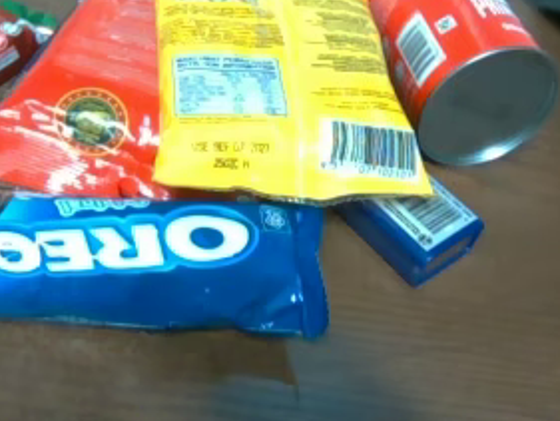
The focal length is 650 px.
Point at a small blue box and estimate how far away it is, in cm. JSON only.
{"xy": [419, 232], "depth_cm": 26.3}
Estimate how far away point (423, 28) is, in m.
0.298
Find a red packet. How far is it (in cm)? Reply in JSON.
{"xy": [74, 132], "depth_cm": 25.8}
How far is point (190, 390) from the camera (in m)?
0.231
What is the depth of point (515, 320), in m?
0.273
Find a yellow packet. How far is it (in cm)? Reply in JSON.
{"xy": [287, 126], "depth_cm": 24.4}
